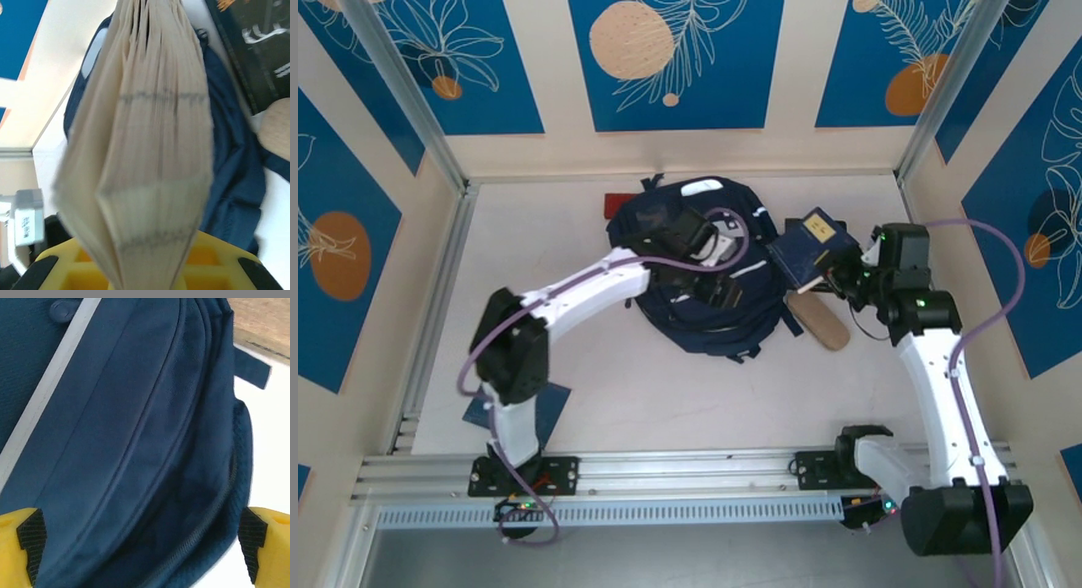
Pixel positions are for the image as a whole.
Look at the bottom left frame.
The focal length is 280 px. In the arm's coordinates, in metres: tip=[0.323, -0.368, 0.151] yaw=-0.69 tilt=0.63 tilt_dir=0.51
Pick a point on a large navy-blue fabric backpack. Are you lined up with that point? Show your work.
Large navy-blue fabric backpack: pixel (124, 412)
Where the gripper would land if lowered vertically: (113, 491)
Error right in the image ≈ 0.006 m
Error up in the image ≈ 0.045 m
Image right, in the arm's axes = (cos(yaw), sin(yaw)) = (cos(-0.69), sin(-0.69)) = (0.771, -0.637)
Image up, in the arm's axes = (-sin(yaw), cos(yaw)) = (0.637, 0.771)
Move = error right × image right + error up × image up = 0.006 × (0.771, -0.637) + 0.045 × (0.637, 0.771) = (0.033, 0.031) m
Target = tip + move = (0.323, -0.368) + (0.033, 0.031) = (0.356, -0.337) m
Length of the move = √(0.033² + 0.031²) = 0.045 m
Lined up (within 0.02 m)? 0.045 ≥ 0.02, so no
